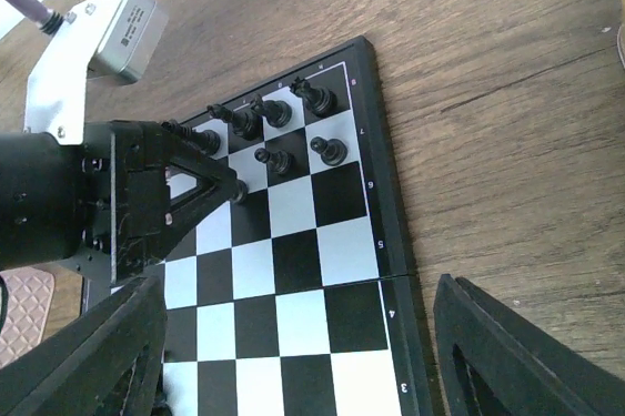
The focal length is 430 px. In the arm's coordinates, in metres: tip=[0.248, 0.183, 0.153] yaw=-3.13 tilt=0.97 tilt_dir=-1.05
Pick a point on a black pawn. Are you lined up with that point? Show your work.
Black pawn: pixel (332, 150)
Where the gripper would land if lowered vertically: (475, 311)
Error right in the image: about -0.057 m
Error up in the image: about 0.085 m
Image right, in the arm's axes = (cos(yaw), sin(yaw)) = (cos(-3.13), sin(-3.13)) = (-1.000, -0.012)
Image up, in the arm's axes = (-sin(yaw), cos(yaw)) = (0.012, -1.000)
Move = error right * image right + error up * image up = -0.057 * (-1.000, -0.012) + 0.085 * (0.012, -1.000) = (0.058, -0.084) m
Target = tip + move = (0.248, 0.183) + (0.058, -0.084) = (0.306, 0.099) m
Length of the move = sqrt(0.058^2 + (-0.084)^2) = 0.102 m
Lined up (within 0.02 m)? 0.102 >= 0.02, so no
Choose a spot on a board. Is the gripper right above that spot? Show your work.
Board: pixel (292, 298)
Where the gripper would land if lowered vertically: (475, 311)
Error right in the image: about -0.091 m
Error up in the image: about 0.007 m
Image right, in the arm's axes = (cos(yaw), sin(yaw)) = (cos(-3.13), sin(-3.13)) = (-1.000, -0.012)
Image up, in the arm's axes = (-sin(yaw), cos(yaw)) = (0.012, -1.000)
Move = error right * image right + error up * image up = -0.091 * (-1.000, -0.012) + 0.007 * (0.012, -1.000) = (0.091, -0.006) m
Target = tip + move = (0.248, 0.183) + (0.091, -0.006) = (0.339, 0.177) m
Length of the move = sqrt(0.091^2 + (-0.006)^2) = 0.091 m
Lined up (within 0.02 m)? 0.091 >= 0.02, so no
